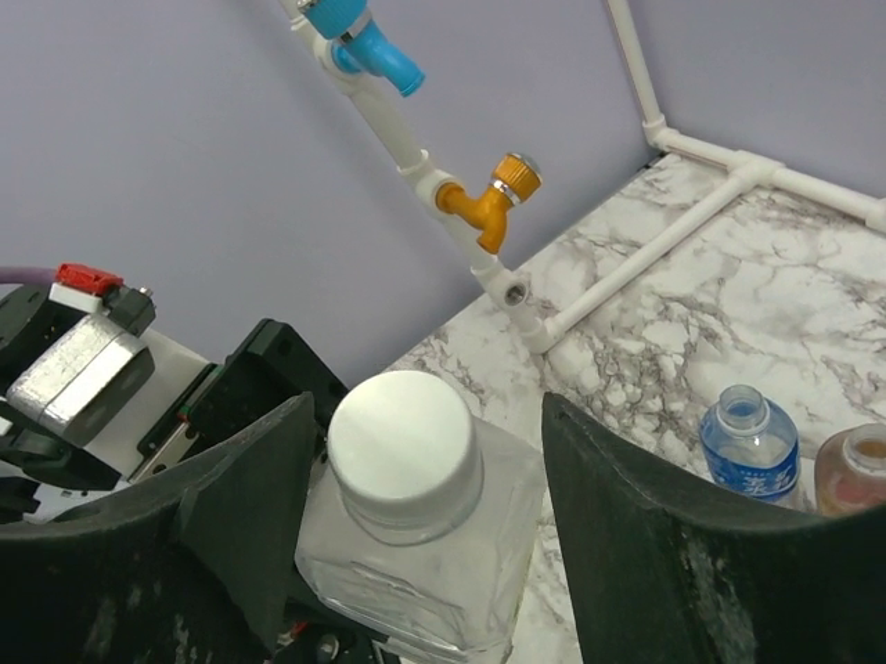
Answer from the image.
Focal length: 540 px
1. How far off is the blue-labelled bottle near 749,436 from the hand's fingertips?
Approximately 0.29 metres.
